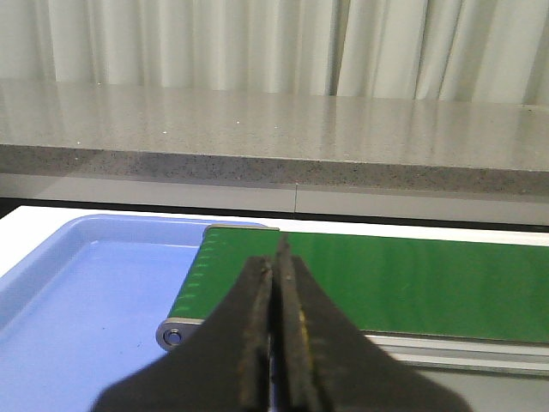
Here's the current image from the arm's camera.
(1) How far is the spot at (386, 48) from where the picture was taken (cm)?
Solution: Approximately 112.6 cm.
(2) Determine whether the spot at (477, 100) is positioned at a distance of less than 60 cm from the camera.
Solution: nope
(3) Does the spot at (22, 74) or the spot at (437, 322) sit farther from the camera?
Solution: The spot at (22, 74), I'd say.
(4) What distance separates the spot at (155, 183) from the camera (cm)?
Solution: Maybe 62.9 cm.
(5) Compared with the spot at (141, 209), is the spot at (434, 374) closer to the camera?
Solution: yep
